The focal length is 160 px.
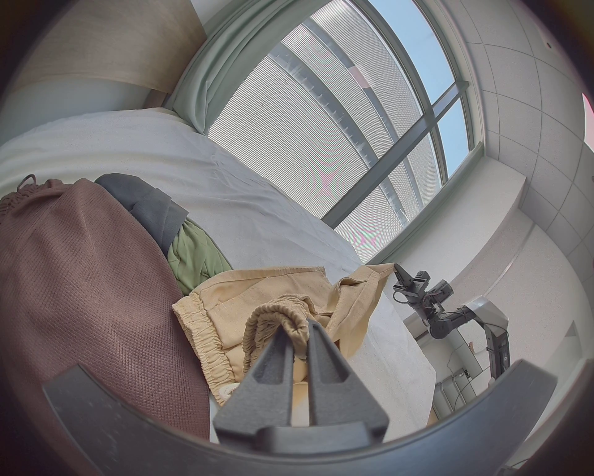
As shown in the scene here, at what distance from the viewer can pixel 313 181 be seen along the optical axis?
1.315 meters

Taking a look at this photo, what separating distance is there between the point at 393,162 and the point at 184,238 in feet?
5.435

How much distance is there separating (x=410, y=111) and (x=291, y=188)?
1.446 metres

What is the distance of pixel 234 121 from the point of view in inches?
32.93

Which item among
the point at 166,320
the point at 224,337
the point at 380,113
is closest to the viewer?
the point at 166,320

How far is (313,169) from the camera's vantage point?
1242 mm

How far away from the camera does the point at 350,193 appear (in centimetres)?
148.7

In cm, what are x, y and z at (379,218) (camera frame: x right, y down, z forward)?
(94.5, -23.0, 170.3)

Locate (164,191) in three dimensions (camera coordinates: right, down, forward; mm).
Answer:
(-254, -91, 247)

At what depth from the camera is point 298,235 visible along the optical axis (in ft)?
2.202

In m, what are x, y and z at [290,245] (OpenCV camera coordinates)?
(-0.022, 0.023, 0.531)

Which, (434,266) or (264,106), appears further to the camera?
(434,266)

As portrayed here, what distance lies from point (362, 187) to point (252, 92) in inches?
46.67

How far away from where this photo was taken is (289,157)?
3.663 feet

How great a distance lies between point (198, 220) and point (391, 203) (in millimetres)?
1879

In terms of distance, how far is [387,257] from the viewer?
197.7 centimetres

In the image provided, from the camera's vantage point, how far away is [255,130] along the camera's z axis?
920 millimetres

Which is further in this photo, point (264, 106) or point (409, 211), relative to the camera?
point (409, 211)

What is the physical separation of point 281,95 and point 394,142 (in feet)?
3.850

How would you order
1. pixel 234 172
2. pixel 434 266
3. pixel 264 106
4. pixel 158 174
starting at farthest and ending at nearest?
pixel 434 266
pixel 264 106
pixel 234 172
pixel 158 174

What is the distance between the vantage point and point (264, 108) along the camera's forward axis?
84.2 centimetres

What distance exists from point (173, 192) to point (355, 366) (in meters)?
0.553

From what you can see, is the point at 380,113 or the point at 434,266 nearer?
the point at 380,113
